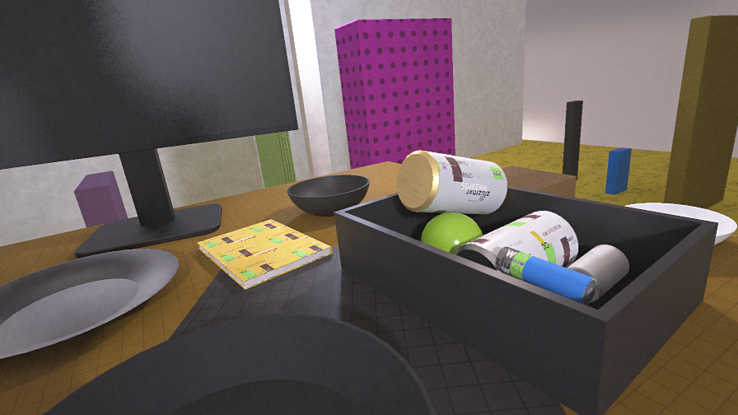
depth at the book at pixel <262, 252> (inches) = 20.5
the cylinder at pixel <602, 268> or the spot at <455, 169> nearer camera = cylinder at pixel <602, 268>
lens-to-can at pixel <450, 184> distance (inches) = 15.5
